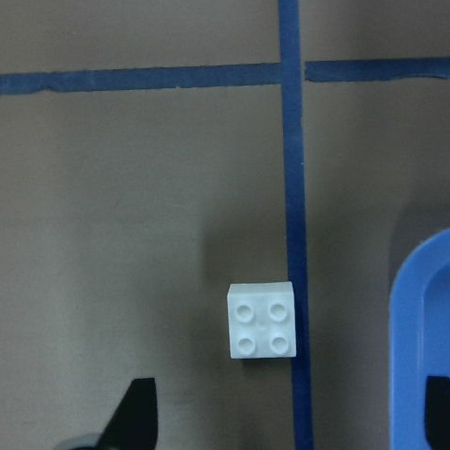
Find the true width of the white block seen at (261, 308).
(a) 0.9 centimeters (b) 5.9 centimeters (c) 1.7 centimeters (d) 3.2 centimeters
(d) 3.2 centimeters
